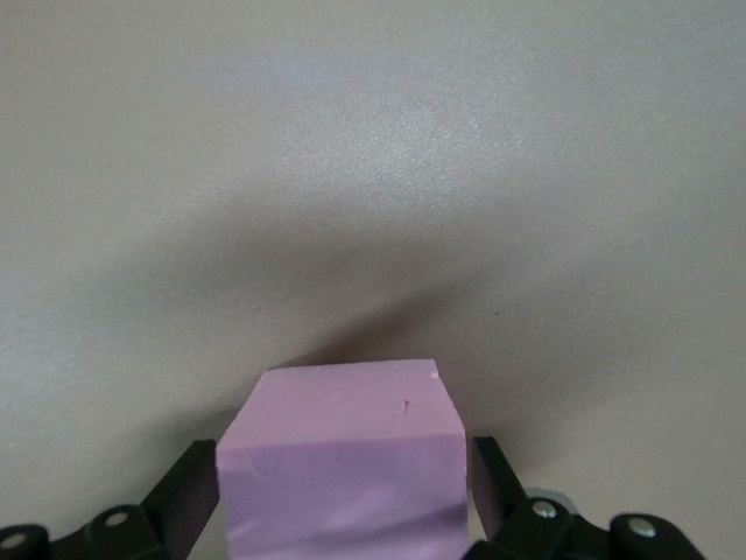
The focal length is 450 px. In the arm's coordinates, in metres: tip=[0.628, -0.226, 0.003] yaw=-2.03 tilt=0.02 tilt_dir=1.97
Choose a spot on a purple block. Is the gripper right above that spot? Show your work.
Purple block: pixel (343, 457)
Going straight down, the gripper lands at: (346, 446)
Offset right in the picture ≈ 0.002 m
Offset up in the picture ≈ 0.020 m (measured in the arm's xy plane; from this camera angle, the point appears below the landing spot)
Picture right, in the arm's axes = (cos(yaw), sin(yaw)) = (cos(-2.03), sin(-2.03)) = (-0.443, -0.896)
Picture up, in the arm's axes = (-sin(yaw), cos(yaw)) = (0.896, -0.443)
Move = offset right × picture right + offset up × picture up = 0.002 × (-0.443, -0.896) + 0.020 × (0.896, -0.443) = (0.017, -0.011) m
New position = tip + move = (0.628, -0.226) + (0.017, -0.011) = (0.645, -0.237) m
Length of the move = √(0.017² + (-0.011)²) = 0.02025 m
Lined up (within 0.02 m)? 0.02025 ≥ 0.02, so no
